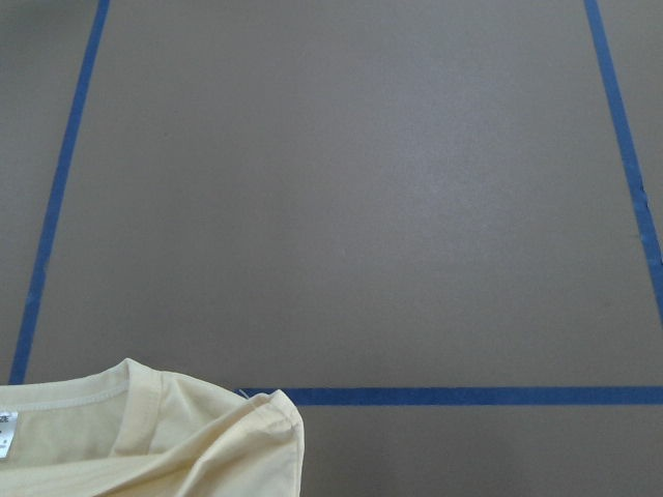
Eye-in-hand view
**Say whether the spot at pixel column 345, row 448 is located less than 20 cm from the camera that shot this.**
No

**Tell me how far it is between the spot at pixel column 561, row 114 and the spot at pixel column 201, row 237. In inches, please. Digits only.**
10.5

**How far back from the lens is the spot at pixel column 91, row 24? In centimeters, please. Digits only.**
40.3

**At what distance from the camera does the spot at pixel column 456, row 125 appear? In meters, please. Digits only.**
0.342

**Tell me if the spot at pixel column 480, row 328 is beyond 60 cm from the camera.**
No

